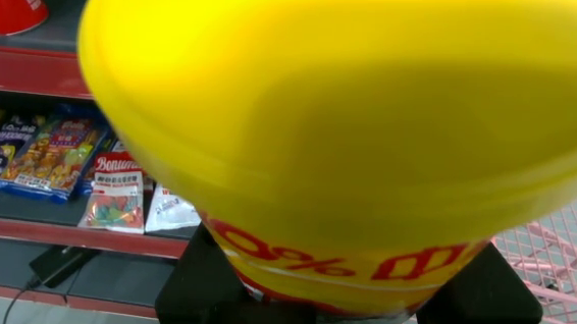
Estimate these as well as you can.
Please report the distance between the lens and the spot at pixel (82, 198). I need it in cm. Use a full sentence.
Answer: The z-distance from the camera to the spot at pixel (82, 198) is 68.4 cm.
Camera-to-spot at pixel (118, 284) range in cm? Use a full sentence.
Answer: The spot at pixel (118, 284) sits 97.9 cm from the camera.
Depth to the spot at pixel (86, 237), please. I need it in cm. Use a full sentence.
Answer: The spot at pixel (86, 237) appears at a camera distance of 66.6 cm.
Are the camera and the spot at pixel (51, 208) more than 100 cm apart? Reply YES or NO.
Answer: NO
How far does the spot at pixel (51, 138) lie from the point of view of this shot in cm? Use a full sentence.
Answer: The distance from the camera to the spot at pixel (51, 138) is 73.9 cm.
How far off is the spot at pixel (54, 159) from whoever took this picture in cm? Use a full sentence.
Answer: The depth of the spot at pixel (54, 159) is 71.0 cm.
